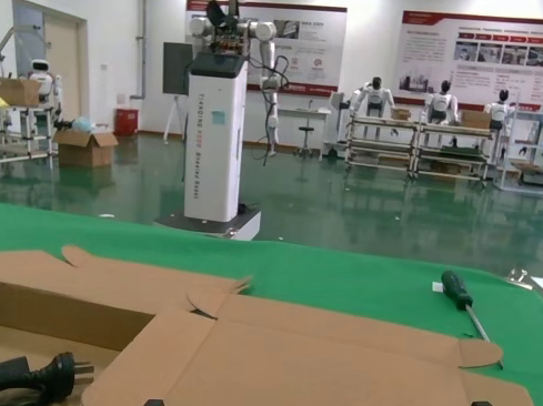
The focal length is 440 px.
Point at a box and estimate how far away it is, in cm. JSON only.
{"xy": [86, 150], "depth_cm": 513.9}
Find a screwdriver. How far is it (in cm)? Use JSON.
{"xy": [453, 286], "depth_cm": 64.7}
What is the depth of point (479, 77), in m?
6.30
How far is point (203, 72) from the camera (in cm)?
241.2
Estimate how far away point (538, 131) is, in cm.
601.2
